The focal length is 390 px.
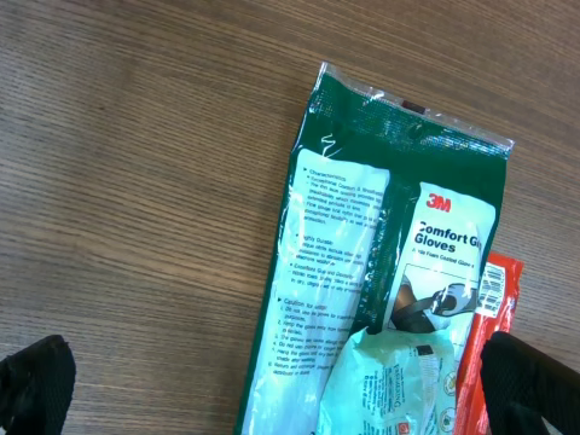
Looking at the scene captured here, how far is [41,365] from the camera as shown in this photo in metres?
0.076

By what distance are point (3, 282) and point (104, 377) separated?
2.54 inches

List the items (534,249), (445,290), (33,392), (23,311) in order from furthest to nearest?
(534,249) → (445,290) → (23,311) → (33,392)

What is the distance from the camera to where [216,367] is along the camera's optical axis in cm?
20.2

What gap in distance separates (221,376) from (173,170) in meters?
0.109

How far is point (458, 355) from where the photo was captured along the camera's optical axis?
0.228 metres

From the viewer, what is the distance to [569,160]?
0.876ft

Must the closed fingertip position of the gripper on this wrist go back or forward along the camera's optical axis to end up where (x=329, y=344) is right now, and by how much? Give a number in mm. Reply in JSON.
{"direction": "forward", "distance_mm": 107}

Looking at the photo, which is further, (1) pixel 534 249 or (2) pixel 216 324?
(1) pixel 534 249

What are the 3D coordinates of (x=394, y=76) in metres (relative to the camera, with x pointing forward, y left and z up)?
(0.229, -0.061, 0.082)

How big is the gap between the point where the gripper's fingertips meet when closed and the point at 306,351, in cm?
10.9

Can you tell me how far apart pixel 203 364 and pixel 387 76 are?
0.618 ft

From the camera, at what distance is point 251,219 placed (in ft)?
0.676

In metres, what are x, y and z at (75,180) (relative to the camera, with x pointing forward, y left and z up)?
(0.182, 0.101, 0.017)

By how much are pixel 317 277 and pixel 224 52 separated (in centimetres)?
12.5

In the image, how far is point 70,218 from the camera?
181mm

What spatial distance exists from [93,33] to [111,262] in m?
0.110

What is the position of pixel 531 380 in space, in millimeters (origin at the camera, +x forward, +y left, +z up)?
(73, -45, -30)

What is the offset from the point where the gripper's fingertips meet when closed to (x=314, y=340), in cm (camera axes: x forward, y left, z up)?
(10.5, -1.6, -2.8)

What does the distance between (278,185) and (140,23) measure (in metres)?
0.105

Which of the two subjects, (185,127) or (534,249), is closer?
(185,127)

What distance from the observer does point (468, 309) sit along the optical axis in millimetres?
229

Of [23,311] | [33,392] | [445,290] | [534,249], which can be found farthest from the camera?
[534,249]

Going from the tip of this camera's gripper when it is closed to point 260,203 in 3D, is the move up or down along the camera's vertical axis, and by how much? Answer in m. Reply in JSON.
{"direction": "up", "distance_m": 0.041}

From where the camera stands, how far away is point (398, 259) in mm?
216

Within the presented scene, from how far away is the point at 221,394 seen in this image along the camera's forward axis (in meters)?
0.203

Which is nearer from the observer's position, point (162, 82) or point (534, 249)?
point (162, 82)
